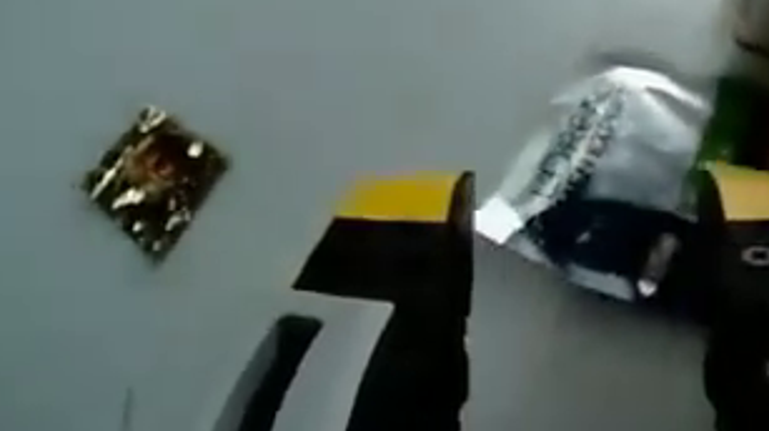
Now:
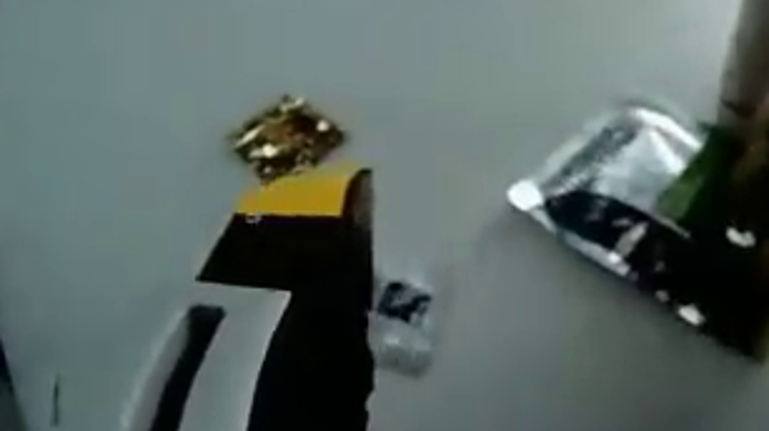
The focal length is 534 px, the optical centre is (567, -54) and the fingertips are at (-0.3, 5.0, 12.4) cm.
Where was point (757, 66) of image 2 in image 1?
out of view
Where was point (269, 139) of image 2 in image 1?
[131, 178]
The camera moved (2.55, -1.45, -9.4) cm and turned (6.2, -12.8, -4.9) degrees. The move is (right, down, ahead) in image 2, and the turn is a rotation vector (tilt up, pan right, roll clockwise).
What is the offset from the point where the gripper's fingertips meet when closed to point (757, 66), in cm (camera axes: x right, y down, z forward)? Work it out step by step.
Same point in image 1: out of view, so can't triangulate
Depth by eye ≈ 25.8 cm
Right of the camera ≈ 9.8 cm
Down from the camera ≈ 6.2 cm
From the fingertips = (right, down, depth) - fingertips = (9.8, 6.2, 25.8) - (-0.3, 5.0, 12.4) = (10.1, 1.2, 13.4) cm
Between the fingers? no
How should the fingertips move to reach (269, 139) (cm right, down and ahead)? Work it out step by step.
Same point in image 1: (131, 178)
Lens distortion: too large to triangulate
Depth by eye ≈ 28.6 cm
Right of the camera ≈ -19.1 cm
Down from the camera ≈ 12.3 cm
From the fingertips = (right, down, depth) - fingertips = (-19.1, 12.3, 28.6) - (-0.3, 5.0, 12.4) = (-18.8, 7.3, 16.2) cm
Between the fingers? no
